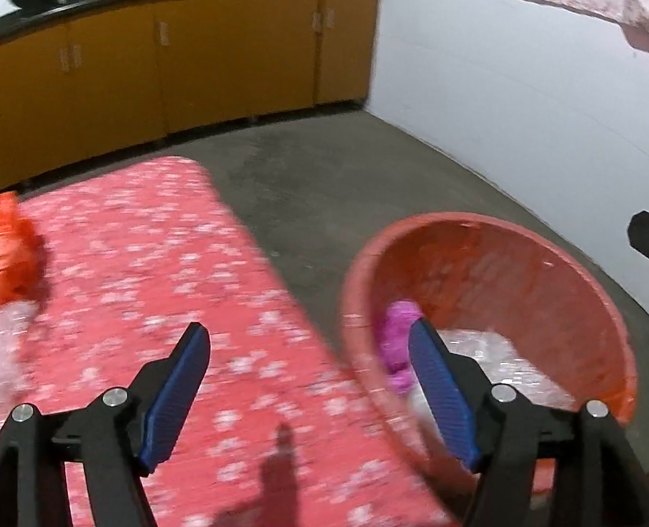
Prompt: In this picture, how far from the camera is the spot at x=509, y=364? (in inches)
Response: Somewhere near 13in.

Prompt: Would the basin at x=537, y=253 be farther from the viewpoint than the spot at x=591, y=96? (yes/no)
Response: No.

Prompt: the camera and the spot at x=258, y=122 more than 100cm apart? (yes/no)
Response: Yes.

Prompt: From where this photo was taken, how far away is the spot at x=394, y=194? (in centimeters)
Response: The depth is 128cm.

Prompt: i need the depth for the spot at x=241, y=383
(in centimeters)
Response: Around 20cm.

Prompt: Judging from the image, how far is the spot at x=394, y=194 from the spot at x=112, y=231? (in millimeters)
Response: I'd say 1126mm.

